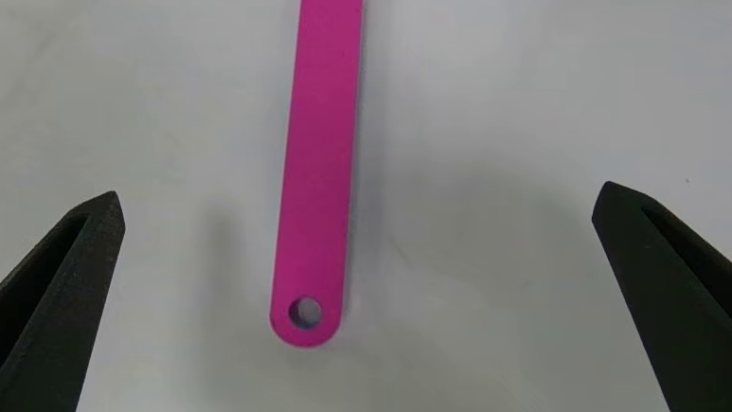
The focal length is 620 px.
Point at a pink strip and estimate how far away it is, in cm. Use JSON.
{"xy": [317, 179], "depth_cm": 18.0}
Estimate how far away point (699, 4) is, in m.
0.21
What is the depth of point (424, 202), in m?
0.19
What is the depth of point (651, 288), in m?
0.11
